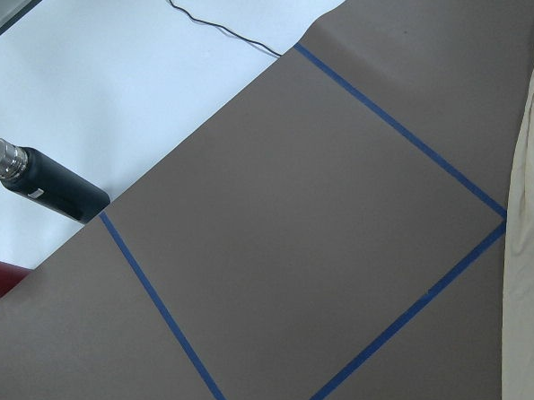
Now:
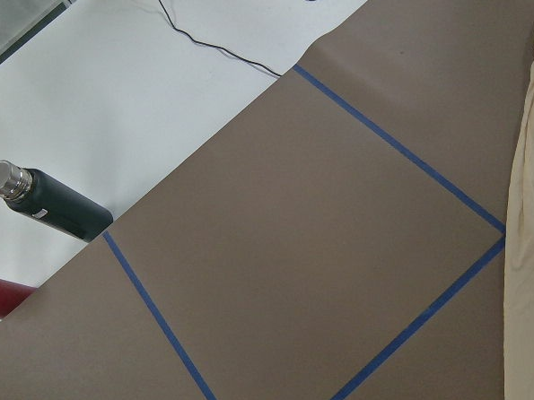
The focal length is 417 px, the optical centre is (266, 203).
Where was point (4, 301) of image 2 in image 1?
[0, 283]
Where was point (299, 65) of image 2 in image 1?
[300, 44]
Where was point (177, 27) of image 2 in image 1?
[175, 4]
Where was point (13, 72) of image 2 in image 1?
[6, 49]
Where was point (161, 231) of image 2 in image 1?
[158, 213]
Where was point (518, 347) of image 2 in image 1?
[516, 331]
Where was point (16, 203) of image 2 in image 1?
[11, 182]
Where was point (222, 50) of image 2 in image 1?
[221, 29]
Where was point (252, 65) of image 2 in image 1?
[252, 45]
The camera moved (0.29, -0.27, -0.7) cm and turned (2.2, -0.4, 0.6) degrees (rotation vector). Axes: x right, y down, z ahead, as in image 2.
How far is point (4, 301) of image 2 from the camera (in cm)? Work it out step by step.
Match in image 1: (0, 283)
Lens distortion: small
Corrected for the turn = (0, 283) rotated by (-2.2, 0.4, -0.6) degrees = (3, 302)
Parallax in x = 3 - 4 = -1 px, too small to triangulate
Depth by eye ≈ 66.0 cm
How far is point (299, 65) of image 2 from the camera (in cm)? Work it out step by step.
Match in image 1: (300, 44)
Lens distortion: small
Corrected for the turn = (300, 44) rotated by (-2.2, 0.4, -0.6) degrees = (301, 62)
Parallax in y = 62 - 65 = -3 px, too small to triangulate
Depth by eye ≈ 67.2 cm
